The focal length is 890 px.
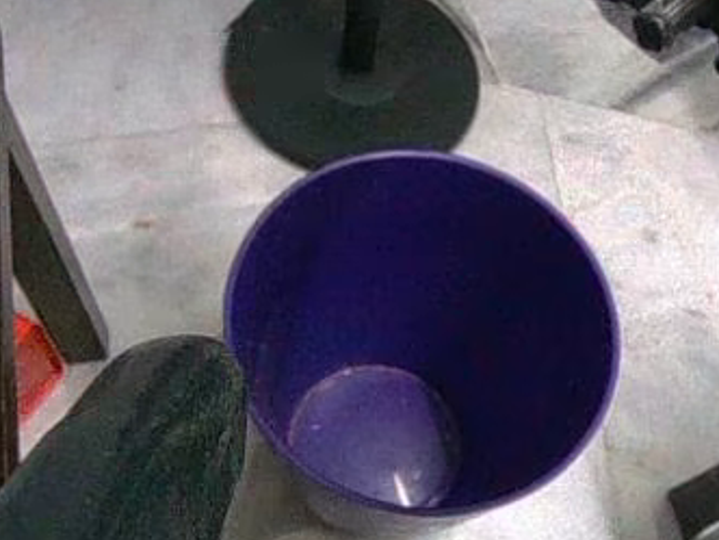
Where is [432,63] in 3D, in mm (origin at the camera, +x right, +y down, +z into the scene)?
(84, -231, 1020)

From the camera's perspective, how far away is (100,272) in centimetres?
87.6

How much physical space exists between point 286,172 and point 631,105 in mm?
429

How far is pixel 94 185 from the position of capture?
3.008ft

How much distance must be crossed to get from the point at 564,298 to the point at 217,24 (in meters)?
0.56

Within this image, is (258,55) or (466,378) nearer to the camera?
(466,378)

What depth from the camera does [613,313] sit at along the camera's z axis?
1.975ft

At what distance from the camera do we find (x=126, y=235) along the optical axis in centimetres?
89.7

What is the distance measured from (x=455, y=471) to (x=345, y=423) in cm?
11.2

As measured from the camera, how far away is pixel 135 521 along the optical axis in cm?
7.1

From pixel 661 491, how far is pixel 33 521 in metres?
0.86

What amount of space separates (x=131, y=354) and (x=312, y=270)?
606mm

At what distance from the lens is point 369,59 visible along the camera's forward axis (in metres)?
0.98

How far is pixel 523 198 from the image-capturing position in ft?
2.09

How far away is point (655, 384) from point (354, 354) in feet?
1.05

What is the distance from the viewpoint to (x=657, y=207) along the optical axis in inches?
39.21

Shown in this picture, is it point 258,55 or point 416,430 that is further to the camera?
point 258,55

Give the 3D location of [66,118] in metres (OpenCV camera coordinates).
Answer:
(-0.292, -0.150, 0.947)

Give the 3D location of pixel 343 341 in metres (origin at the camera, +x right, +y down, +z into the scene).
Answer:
(-0.014, 0.067, 0.814)

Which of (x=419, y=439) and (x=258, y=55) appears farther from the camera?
(x=258, y=55)

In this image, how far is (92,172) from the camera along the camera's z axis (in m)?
0.92
